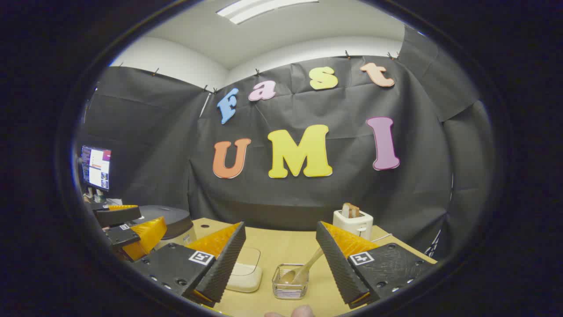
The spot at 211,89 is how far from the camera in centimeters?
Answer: 143.9 centimeters or so.
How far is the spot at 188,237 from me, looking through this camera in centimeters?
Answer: Somewhere near 34.6 centimeters.
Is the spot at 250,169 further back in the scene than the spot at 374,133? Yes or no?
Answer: yes
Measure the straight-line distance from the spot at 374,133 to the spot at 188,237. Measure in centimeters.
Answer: 91.5 centimeters or so.
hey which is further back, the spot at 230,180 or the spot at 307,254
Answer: It would be the spot at 230,180.
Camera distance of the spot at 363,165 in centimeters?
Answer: It's 60.2 centimeters away.
